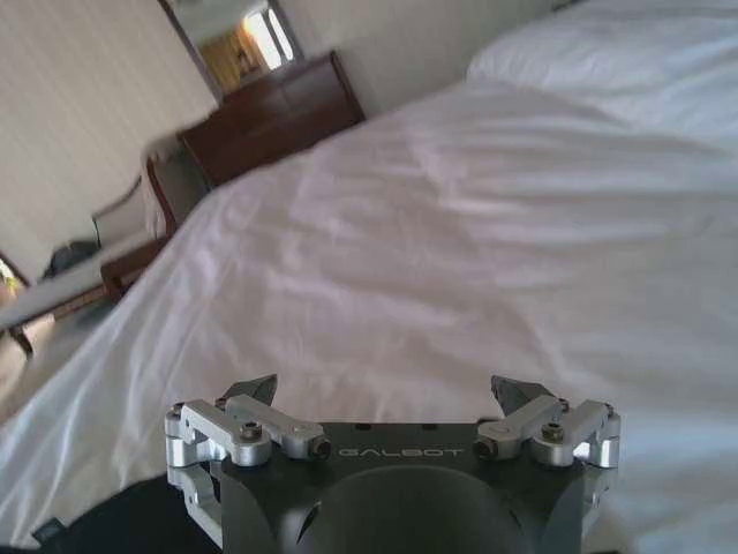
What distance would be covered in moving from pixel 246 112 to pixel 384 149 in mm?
2099

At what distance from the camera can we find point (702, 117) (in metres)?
0.469

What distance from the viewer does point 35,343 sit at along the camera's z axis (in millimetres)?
3515

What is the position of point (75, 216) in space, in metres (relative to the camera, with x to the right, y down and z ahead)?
(-2.284, -0.506, 3.533)

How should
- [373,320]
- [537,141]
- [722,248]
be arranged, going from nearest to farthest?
[722,248] < [373,320] < [537,141]

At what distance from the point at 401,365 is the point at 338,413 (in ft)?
0.223

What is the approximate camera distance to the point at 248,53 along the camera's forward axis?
9.953 feet

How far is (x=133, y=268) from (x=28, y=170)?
2419mm

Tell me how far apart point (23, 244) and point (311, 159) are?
11.431 ft

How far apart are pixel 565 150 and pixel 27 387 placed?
3296mm

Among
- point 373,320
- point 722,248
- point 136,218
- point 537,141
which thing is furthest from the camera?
point 136,218

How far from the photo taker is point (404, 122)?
118.8cm

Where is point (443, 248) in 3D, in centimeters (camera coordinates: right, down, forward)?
(9.2, -3.7, 53.2)

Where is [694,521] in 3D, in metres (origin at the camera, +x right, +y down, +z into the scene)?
(0.153, 0.112, 0.209)

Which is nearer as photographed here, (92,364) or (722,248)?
(722,248)

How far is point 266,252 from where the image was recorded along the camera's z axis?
0.774m

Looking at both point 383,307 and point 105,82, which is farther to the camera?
point 105,82

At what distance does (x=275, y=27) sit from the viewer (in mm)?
2960

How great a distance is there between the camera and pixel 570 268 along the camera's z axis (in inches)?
15.86

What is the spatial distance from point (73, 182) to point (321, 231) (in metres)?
3.501

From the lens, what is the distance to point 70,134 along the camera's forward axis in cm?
325.7

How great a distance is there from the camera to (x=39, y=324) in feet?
13.015

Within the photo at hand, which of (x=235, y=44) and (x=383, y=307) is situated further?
(x=235, y=44)
